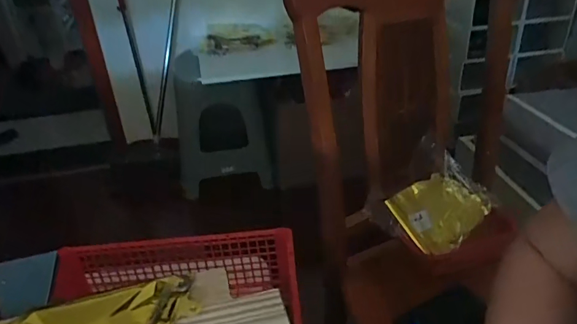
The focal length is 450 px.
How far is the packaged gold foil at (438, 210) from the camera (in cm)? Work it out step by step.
Opposite edges: (460, 168), (397, 234)
Physical span ≈ 18.7 cm
Span in the image = √((460 - 397)² + (234 - 168)²) = 91 px
Depth = focal length · physical span / span in the image = 450 · 18.7 / 91 = 92.5 cm
